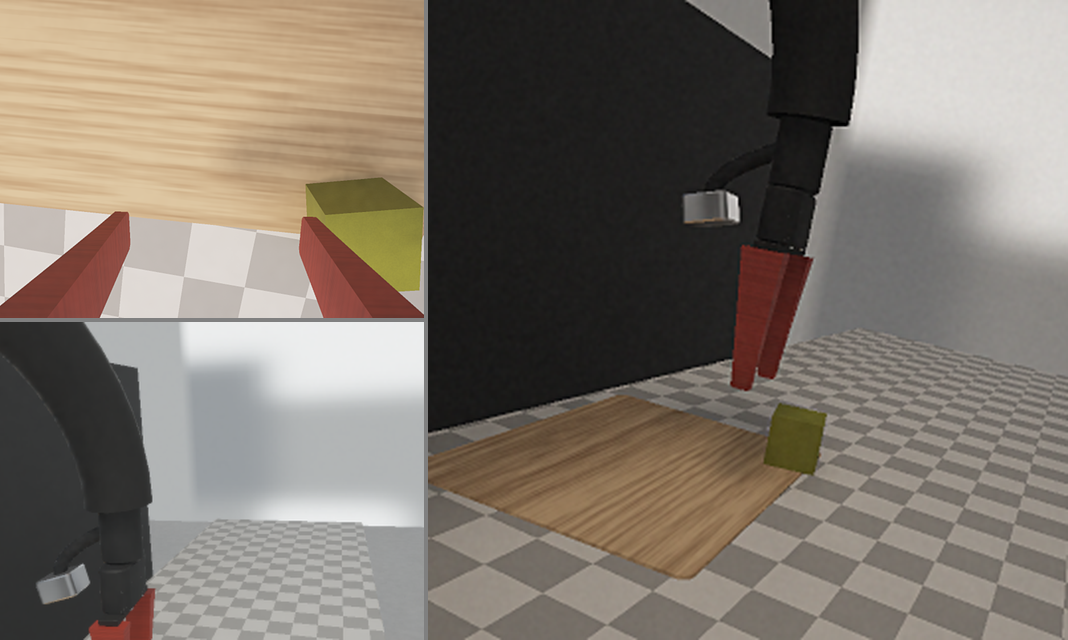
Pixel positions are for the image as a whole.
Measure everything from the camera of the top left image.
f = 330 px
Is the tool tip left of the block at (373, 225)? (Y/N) Y
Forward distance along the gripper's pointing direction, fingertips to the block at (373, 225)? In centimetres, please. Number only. 3.4
